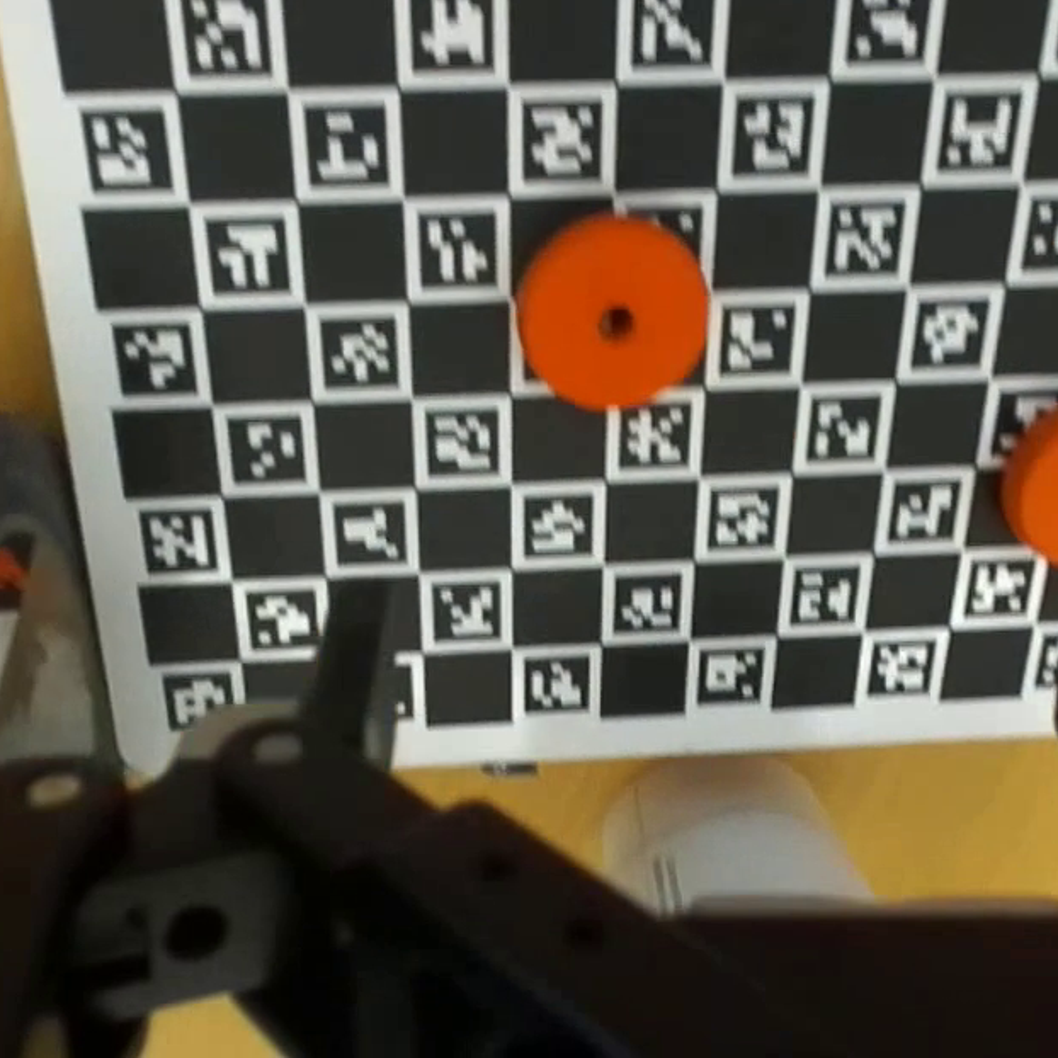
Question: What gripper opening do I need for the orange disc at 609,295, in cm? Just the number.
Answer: 4

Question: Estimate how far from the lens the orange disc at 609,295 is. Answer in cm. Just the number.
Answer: 23

